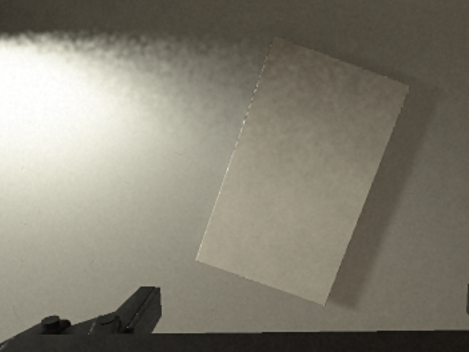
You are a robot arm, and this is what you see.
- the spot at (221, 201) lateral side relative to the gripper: left
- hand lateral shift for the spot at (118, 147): 187 millimetres left
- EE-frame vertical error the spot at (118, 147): 6 millimetres up
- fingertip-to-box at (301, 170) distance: 289 millimetres
